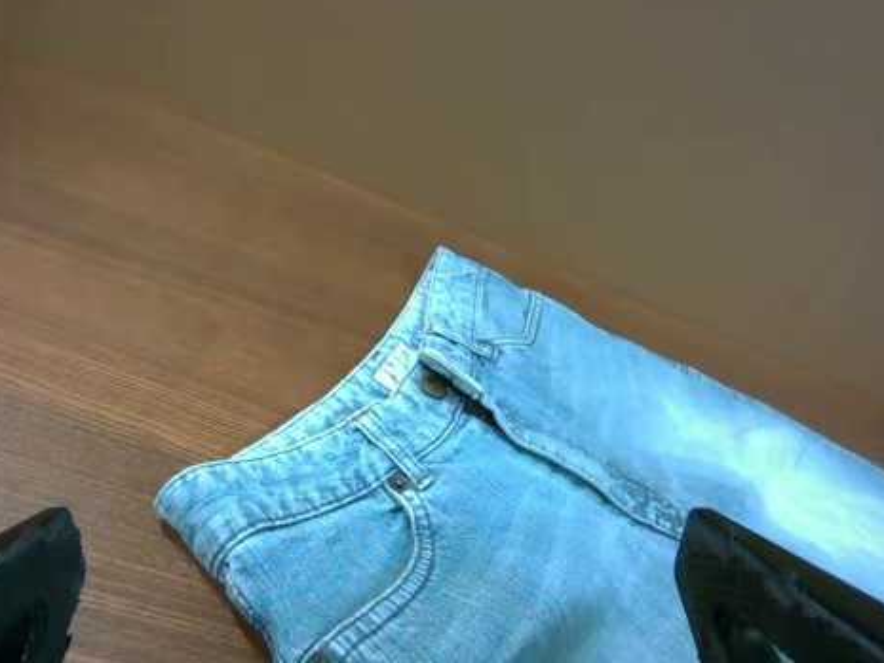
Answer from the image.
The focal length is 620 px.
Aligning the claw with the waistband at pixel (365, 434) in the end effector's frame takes 0.009 m left and 0.120 m down.
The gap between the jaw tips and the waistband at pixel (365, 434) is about 0.225 m.
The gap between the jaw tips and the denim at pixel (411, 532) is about 0.199 m.
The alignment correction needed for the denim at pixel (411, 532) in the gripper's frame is 0.013 m right and 0.139 m down.
